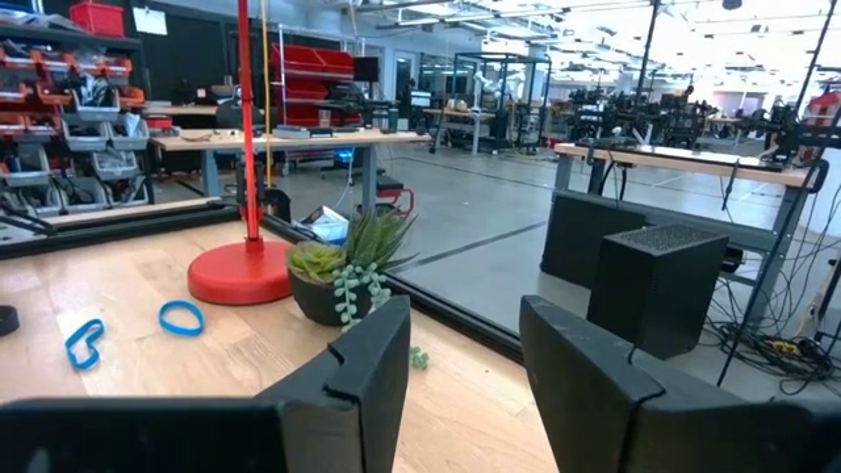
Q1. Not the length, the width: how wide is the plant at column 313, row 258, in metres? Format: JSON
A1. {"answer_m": 0.056}

